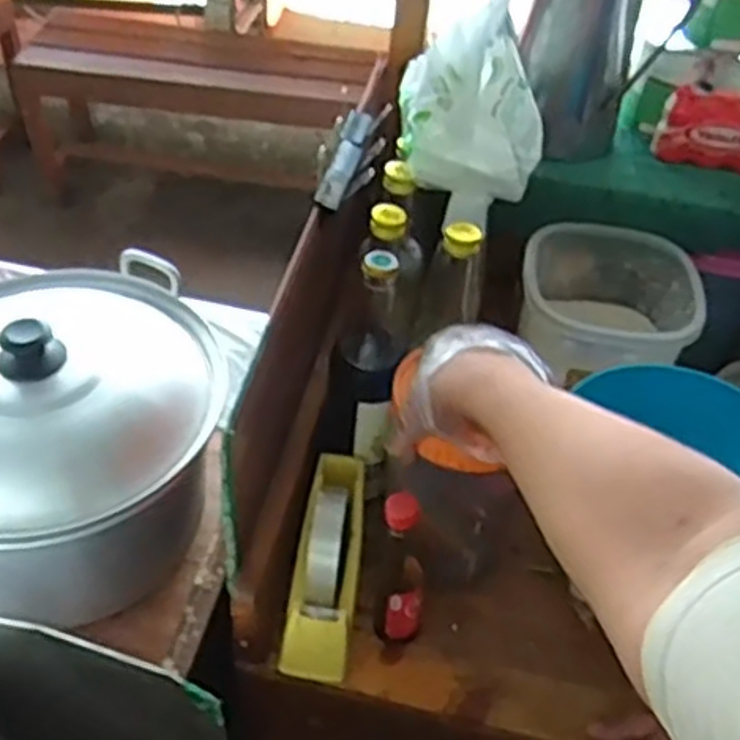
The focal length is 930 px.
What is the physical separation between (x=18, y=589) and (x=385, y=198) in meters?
0.467

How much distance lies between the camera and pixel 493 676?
2.556 feet

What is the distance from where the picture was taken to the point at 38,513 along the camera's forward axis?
787mm

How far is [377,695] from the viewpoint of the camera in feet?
2.524

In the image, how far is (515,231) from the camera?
0.966m

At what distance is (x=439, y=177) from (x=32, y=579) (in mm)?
497

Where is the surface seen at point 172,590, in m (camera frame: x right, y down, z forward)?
(-0.190, 0.212, 0.890)

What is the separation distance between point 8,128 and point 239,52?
27.92 inches

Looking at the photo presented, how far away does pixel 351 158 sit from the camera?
32.49 inches

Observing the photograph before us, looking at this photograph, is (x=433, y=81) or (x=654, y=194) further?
(x=654, y=194)

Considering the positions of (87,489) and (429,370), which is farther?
(87,489)

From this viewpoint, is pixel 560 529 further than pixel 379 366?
No

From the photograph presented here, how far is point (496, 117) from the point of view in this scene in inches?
31.95

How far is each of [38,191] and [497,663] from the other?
224.2 centimetres

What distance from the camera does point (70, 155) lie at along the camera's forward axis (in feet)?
8.359

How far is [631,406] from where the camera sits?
2.612ft

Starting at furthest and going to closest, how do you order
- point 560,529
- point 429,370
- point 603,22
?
point 603,22
point 429,370
point 560,529

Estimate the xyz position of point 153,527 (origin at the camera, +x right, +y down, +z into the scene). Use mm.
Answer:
(-202, 147, 864)

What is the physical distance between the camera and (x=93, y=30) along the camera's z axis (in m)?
2.376

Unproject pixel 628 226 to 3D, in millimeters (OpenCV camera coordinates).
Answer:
(256, -143, 926)

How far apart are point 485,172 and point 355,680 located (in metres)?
0.440

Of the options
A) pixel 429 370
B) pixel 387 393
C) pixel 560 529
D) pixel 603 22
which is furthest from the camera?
pixel 603 22

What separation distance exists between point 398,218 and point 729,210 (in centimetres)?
37.9
